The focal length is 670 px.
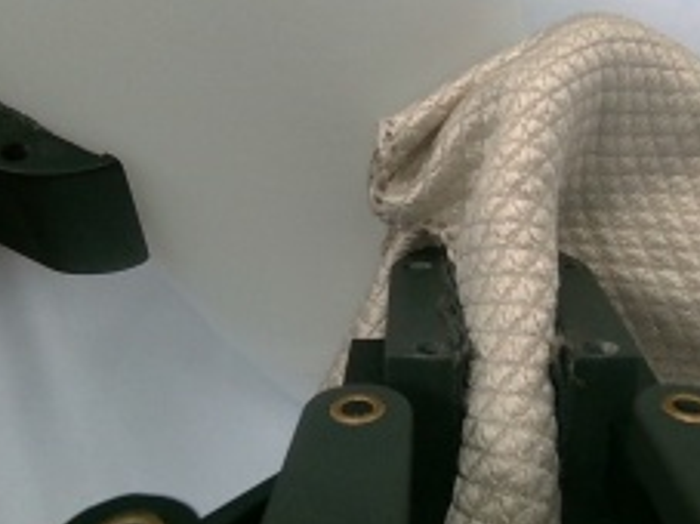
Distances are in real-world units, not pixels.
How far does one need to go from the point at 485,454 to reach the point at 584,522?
1.5 cm

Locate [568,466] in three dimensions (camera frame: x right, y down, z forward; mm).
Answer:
(25, 23, 74)

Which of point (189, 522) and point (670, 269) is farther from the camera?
point (670, 269)

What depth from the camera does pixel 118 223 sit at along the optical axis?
0.136 m

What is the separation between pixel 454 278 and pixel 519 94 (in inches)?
1.05

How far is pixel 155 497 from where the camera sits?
6.4cm

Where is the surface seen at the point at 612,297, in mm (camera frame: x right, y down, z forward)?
(44, 6, 107)

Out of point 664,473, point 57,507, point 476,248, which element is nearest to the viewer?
point 664,473

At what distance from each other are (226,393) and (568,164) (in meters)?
0.112

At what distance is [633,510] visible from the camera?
0.220ft

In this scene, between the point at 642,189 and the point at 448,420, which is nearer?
the point at 448,420

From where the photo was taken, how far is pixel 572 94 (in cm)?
8.8

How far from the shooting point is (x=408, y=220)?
10.1 centimetres

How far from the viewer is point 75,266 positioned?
0.139 m

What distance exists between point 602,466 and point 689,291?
1.55 inches

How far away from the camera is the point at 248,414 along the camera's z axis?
0.547ft

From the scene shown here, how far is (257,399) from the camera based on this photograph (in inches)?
6.62

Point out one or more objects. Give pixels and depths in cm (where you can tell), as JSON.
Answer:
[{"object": "cylinder", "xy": [242, 69]}, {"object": "cloth", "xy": [658, 177], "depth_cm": 9.8}]
